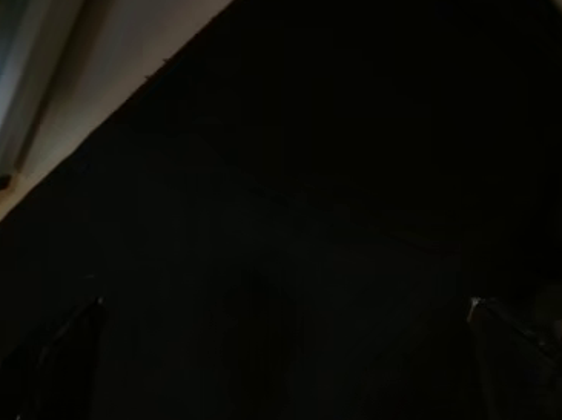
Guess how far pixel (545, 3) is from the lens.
It's roughly 54.3 centimetres from the lens.
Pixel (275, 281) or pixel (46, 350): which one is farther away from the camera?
Pixel (275, 281), I'd say.
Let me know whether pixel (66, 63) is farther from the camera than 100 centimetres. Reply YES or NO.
NO
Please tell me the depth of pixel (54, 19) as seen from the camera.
Roughly 61.9 centimetres.
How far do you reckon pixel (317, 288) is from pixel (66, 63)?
~36.1 centimetres
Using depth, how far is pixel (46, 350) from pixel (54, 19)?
roughly 60.5 centimetres
